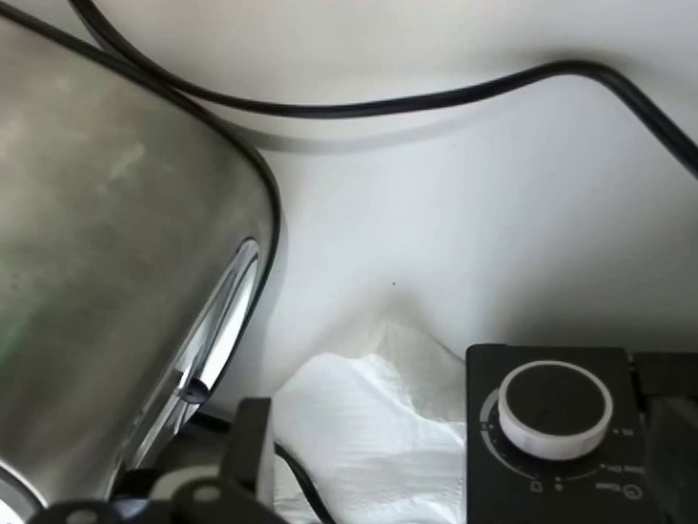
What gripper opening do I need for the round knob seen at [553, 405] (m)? 0.041
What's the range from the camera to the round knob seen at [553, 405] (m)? 0.271
